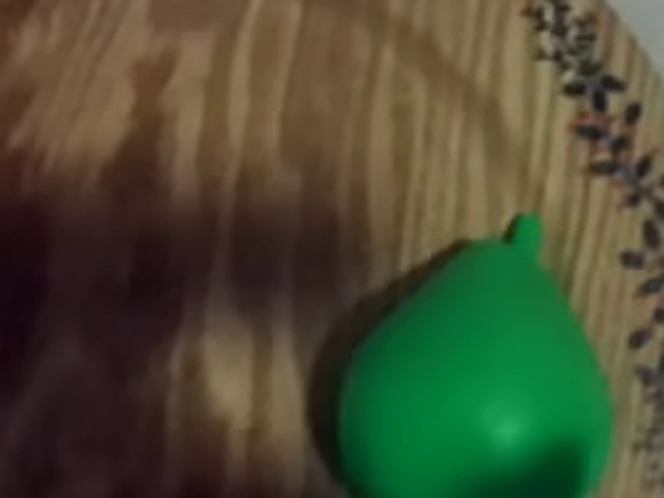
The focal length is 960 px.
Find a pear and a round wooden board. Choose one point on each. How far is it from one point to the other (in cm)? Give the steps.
Pear: pixel (474, 400), depth: about 23.8 cm
Round wooden board: pixel (196, 68), depth: about 28.6 cm
Offset across the image: about 12.8 cm
Depth offset = 28.6 - 23.8 = 4.8 cm
Total distance = sqrt(offset across the image^2 + depth offset^2) = sqrt(12.8^2 + 4.8^2) = 13.7 cm
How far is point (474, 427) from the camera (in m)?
0.24
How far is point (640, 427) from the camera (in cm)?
29.9
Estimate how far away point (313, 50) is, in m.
0.29
